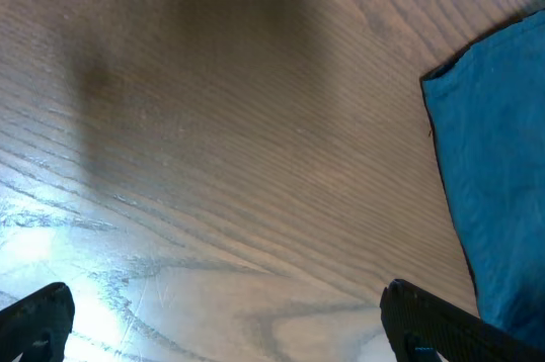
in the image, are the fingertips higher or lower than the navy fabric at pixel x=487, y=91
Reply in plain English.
The fingertips are lower in the image.
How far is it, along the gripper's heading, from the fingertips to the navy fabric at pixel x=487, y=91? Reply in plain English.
In the gripper's forward direction, the gap from the tips to the navy fabric at pixel x=487, y=91 measures 20.0 cm.
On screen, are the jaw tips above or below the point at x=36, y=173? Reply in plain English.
The jaw tips appear below the point at x=36, y=173 in the picture.
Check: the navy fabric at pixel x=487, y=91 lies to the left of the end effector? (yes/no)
No
